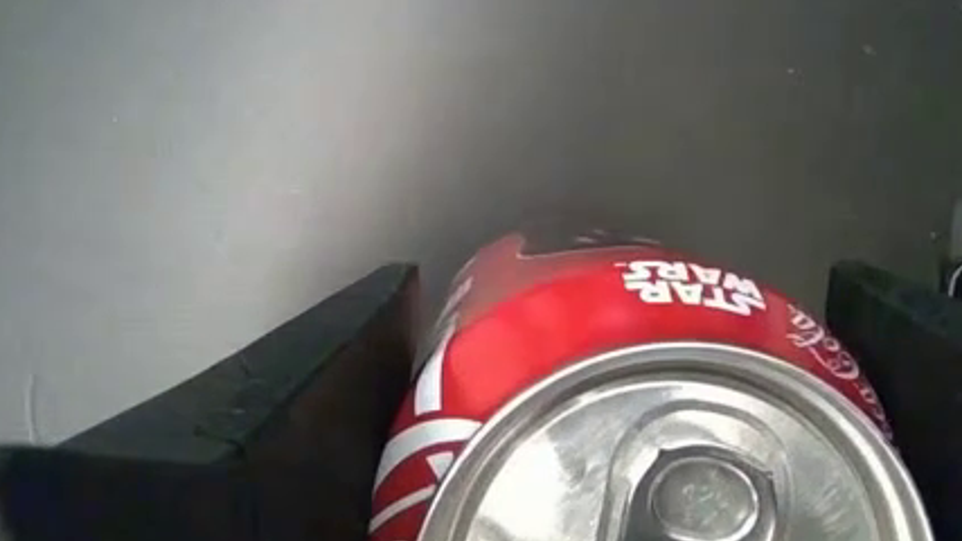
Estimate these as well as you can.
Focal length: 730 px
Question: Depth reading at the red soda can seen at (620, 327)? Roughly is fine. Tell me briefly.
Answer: Estimated at 0.07 m.

